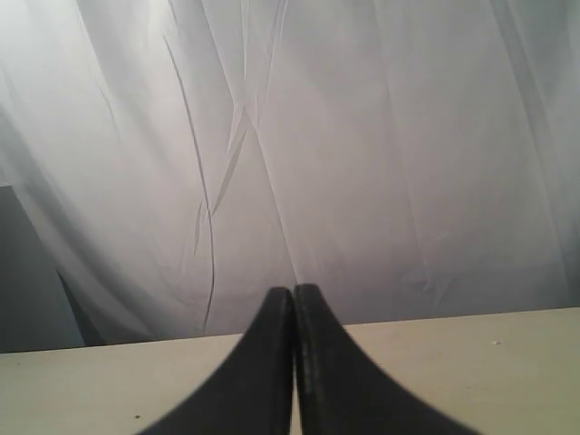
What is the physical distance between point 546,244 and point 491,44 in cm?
33.2

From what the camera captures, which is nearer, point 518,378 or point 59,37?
point 518,378

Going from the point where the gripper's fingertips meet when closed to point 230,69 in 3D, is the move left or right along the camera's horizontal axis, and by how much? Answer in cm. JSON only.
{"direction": "left", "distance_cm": 10.4}

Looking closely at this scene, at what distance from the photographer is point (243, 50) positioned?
772mm

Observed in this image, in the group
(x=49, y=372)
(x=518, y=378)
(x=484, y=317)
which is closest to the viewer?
(x=518, y=378)

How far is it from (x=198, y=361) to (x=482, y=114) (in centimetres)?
60.2

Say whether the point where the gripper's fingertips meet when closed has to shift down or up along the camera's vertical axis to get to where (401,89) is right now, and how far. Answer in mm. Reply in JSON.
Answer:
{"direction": "up", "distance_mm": 211}

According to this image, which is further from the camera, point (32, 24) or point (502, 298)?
point (32, 24)

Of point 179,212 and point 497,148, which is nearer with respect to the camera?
point 497,148

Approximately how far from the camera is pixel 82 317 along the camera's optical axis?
122.7cm

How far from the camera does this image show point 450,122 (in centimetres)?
72.0

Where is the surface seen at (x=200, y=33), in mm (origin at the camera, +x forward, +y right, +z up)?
(787, -154, 289)

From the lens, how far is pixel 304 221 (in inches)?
32.65

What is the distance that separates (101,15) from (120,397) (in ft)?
2.18

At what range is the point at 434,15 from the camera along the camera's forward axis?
69.0cm

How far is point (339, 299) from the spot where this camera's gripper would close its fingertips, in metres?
0.76

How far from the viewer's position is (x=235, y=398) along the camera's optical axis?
2.70 inches

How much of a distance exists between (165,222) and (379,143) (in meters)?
0.47

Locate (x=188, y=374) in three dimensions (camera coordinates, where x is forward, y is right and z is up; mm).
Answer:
(702, -156, -275)

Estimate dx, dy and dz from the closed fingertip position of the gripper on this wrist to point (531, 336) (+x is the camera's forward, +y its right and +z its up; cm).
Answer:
(48.5, 32.4, -15.1)

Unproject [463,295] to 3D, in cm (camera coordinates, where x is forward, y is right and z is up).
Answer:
(79.2, 30.8, -17.1)

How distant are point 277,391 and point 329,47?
724mm

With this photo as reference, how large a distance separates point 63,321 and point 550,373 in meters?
1.20

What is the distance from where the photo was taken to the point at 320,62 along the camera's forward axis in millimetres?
745

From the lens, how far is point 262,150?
81.2cm

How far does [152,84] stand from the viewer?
83.8cm

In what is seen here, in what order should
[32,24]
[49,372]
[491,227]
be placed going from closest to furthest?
[491,227], [49,372], [32,24]
